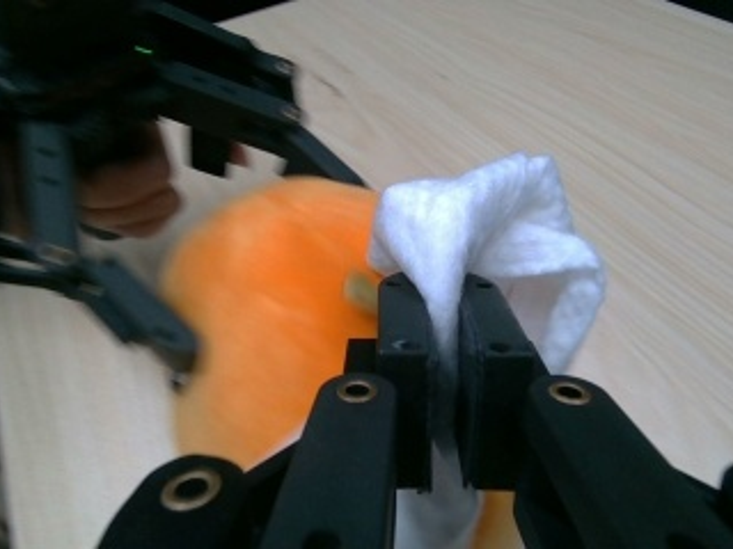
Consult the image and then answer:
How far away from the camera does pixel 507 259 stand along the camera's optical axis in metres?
0.12

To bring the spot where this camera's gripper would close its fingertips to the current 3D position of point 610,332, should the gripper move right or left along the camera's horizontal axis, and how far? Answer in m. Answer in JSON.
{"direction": "right", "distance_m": 0.102}

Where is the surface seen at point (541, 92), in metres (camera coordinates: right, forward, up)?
(0.133, 0.371, 0.138)

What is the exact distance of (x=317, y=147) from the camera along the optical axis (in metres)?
0.18

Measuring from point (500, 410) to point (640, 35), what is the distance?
1.541 ft

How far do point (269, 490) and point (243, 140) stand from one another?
0.15 meters

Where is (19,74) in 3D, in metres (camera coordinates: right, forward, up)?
(-0.104, 0.153, 0.060)

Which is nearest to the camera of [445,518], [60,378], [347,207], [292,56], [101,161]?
[445,518]

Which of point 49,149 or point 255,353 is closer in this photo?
point 255,353

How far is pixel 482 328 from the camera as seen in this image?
80mm

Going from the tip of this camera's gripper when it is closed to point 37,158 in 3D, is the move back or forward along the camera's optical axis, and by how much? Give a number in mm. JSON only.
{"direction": "forward", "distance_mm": 35}

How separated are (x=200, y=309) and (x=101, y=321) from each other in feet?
0.12

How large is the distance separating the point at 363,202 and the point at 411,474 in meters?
0.08

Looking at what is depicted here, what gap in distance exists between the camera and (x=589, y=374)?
216 mm

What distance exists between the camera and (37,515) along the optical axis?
0.644 ft

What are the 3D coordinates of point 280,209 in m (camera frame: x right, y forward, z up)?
(-0.022, 0.130, 0.017)

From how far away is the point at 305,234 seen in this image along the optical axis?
0.12 metres

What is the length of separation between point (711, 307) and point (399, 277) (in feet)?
0.68

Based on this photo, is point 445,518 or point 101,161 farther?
point 101,161

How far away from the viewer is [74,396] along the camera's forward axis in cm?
23.0

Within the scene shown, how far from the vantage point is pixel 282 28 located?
18.87 inches

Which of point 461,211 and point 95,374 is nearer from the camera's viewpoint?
point 461,211

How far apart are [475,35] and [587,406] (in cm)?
44.8

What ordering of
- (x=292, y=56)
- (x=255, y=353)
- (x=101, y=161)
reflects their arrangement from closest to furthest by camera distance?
1. (x=255, y=353)
2. (x=101, y=161)
3. (x=292, y=56)

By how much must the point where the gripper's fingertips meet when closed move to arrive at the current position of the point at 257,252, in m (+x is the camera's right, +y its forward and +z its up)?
(-0.039, 0.009, 0.012)

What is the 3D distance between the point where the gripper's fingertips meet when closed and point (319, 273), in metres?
0.03

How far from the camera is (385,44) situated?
44.2 cm
